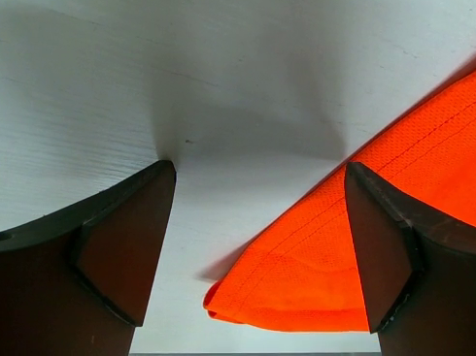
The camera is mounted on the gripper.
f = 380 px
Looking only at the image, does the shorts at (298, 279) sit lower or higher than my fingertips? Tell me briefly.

The shorts at (298, 279) is lower in the image.

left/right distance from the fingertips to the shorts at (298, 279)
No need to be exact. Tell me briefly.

Measured left/right from the fingertips, the shorts at (298, 279) sits 2 cm to the right.

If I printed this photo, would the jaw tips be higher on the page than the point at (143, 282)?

Yes.

